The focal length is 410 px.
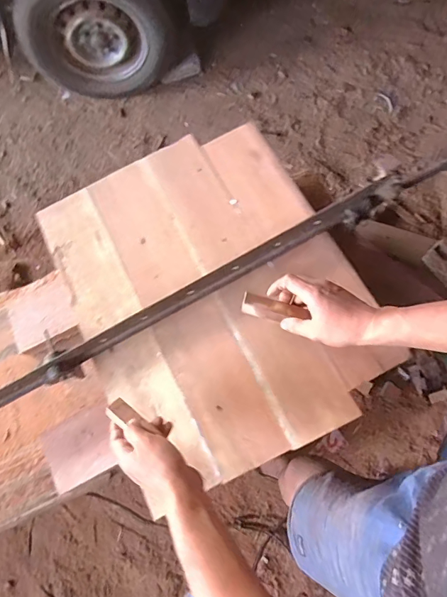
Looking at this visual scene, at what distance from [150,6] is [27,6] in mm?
457

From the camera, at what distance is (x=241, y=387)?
622 millimetres

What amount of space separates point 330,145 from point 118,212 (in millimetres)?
1446

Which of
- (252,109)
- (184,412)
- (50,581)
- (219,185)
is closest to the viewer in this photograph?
(184,412)

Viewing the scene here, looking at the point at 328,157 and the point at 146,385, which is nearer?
the point at 146,385

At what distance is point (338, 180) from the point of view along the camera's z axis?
5.838 ft

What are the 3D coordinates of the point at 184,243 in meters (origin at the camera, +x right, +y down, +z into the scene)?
(-0.069, -0.095, 0.700)

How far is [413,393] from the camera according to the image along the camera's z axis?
142.4cm

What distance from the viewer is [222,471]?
1.925ft

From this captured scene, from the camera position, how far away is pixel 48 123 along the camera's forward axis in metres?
1.88

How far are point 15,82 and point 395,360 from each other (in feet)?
6.96

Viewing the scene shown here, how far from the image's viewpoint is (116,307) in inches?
26.60

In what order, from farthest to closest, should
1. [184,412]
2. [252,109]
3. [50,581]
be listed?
[252,109], [50,581], [184,412]

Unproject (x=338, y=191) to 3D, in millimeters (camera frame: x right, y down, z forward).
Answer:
(485, -456, 1757)

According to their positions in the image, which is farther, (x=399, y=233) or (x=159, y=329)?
(x=399, y=233)

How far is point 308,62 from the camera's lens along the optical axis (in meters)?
2.00

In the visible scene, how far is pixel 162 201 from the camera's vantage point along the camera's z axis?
734 millimetres

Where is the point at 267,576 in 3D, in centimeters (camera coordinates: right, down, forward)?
(12.7, 82.0, 121.6)

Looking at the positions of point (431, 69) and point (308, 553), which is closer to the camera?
point (308, 553)

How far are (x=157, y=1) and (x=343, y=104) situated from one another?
0.95 m

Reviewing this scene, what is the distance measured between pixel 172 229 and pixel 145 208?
69 millimetres

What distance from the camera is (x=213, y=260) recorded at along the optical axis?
0.68m

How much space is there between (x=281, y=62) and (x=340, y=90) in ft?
1.05
